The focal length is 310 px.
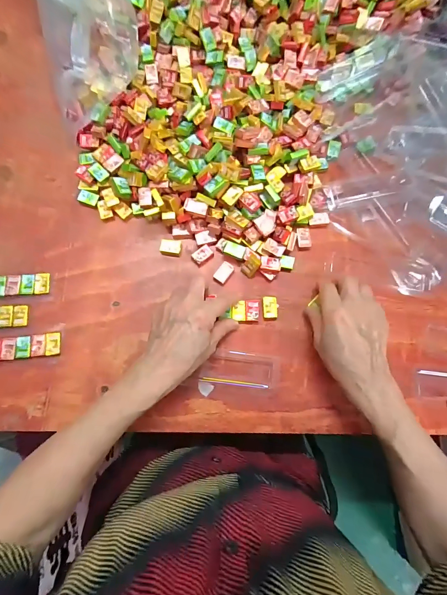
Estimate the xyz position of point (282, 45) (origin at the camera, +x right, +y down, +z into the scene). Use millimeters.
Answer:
(81, -349, 431)

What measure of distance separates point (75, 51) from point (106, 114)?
10.1 cm

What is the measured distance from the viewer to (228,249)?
1.271 feet

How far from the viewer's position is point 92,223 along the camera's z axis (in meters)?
0.410

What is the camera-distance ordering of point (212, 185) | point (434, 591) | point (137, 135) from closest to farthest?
1. point (434, 591)
2. point (212, 185)
3. point (137, 135)

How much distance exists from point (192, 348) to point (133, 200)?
0.703 feet

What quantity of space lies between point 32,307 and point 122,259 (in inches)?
4.71

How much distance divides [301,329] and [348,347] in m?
0.079

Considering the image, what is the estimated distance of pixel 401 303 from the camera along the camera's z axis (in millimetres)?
397

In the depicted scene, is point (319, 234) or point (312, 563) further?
point (319, 234)

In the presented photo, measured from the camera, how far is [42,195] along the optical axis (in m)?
0.416

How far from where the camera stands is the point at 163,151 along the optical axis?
39.3 centimetres

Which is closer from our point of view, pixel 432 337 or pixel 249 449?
pixel 432 337

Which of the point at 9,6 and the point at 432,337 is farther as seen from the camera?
the point at 9,6

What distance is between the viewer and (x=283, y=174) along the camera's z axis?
413 mm

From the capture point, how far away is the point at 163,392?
30.7 centimetres

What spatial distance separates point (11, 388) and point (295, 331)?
34.1cm

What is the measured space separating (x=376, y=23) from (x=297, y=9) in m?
0.116

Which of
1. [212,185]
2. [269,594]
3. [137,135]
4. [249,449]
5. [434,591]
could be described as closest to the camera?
[269,594]

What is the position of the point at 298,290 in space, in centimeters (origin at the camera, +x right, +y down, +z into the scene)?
(9.4, -0.9, 39.4)

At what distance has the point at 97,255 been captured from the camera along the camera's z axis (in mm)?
403

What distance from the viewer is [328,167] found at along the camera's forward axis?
0.433 metres

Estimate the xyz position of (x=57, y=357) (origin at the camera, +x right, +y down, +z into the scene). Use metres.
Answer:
(-0.195, 0.071, 0.367)
